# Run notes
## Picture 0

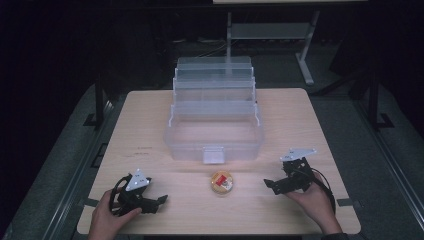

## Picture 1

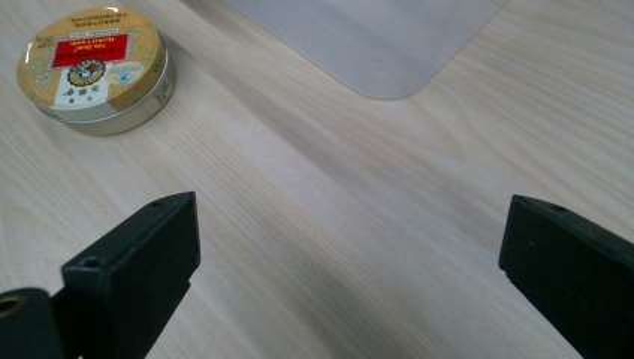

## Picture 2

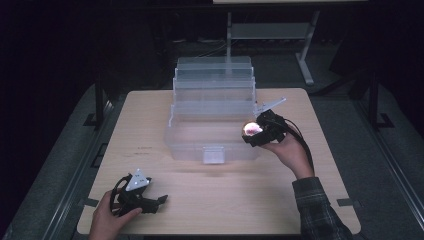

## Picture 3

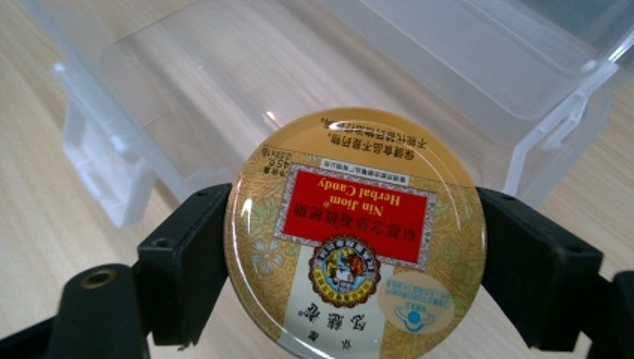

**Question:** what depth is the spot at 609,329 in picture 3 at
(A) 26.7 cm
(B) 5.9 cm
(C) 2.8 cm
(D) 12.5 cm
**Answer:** (B) 5.9 cm

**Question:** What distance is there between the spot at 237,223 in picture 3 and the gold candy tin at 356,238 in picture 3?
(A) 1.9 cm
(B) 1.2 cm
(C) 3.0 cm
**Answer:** (C) 3.0 cm

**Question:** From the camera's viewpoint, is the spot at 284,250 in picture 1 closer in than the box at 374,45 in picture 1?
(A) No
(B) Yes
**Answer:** (B) Yes

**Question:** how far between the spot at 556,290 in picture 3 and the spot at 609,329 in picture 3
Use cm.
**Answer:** 0.9 cm

